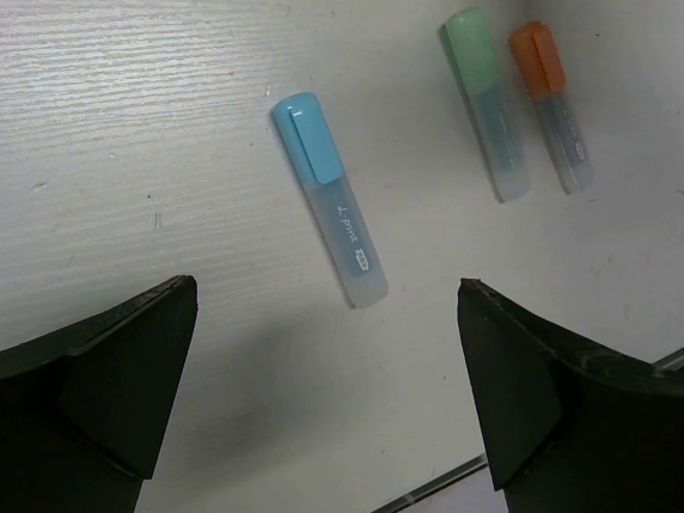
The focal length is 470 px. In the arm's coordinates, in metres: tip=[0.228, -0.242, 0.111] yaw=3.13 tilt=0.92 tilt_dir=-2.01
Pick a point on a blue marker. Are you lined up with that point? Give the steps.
Blue marker: pixel (298, 116)
Going straight down, the gripper lands at: (239, 256)
Gap right in the picture: about 0.024 m
Gap up in the picture: about 0.068 m
Picture right, in the arm's axes = (cos(yaw), sin(yaw)) = (cos(3.13), sin(3.13)) = (-1.000, 0.012)
Picture up, in the arm's axes = (-sin(yaw), cos(yaw)) = (-0.012, -1.000)
Move = gap right * picture right + gap up * picture up = 0.024 * (-1.000, 0.012) + 0.068 * (-0.012, -1.000) = (-0.025, -0.068) m
Goal = tip + move = (0.228, -0.242) + (-0.025, -0.068) = (0.203, -0.310) m
Distance to move = sqrt((-0.025)^2 + (-0.068)^2) = 0.072 m
Lined up (within 0.02 m)? 0.072 >= 0.02, so no
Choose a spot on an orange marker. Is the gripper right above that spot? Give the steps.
Orange marker: pixel (532, 44)
Going straight down, the gripper lands at: (239, 256)
Gap right in the picture: about 0.179 m
Gap up in the picture: about 0.124 m
Picture right, in the arm's axes = (cos(yaw), sin(yaw)) = (cos(3.13), sin(3.13)) = (-1.000, 0.012)
Picture up, in the arm's axes = (-sin(yaw), cos(yaw)) = (-0.012, -1.000)
Move = gap right * picture right + gap up * picture up = 0.179 * (-1.000, 0.012) + 0.124 * (-0.012, -1.000) = (-0.180, -0.122) m
Goal = tip + move = (0.228, -0.242) + (-0.180, -0.122) = (0.048, -0.364) m
Distance to move = sqrt((-0.180)^2 + (-0.122)^2) = 0.217 m
Lined up (within 0.02 m)? 0.217 >= 0.02, so no
